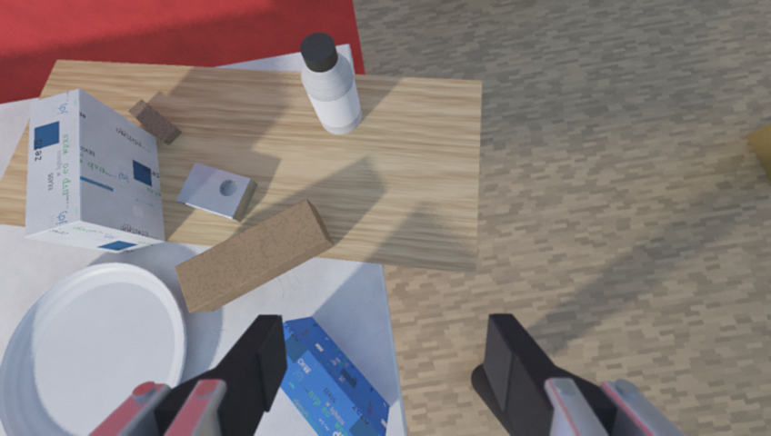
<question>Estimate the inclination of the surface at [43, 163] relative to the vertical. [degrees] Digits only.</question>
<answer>90</answer>
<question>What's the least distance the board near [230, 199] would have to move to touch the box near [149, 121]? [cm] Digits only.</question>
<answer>6</answer>
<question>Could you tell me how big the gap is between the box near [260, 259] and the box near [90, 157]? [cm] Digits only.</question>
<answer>5</answer>
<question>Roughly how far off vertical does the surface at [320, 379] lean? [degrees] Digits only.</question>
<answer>90</answer>
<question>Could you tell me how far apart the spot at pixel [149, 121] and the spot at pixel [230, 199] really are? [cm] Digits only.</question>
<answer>15</answer>
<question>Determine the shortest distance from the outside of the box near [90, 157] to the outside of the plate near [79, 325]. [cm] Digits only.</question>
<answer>1</answer>
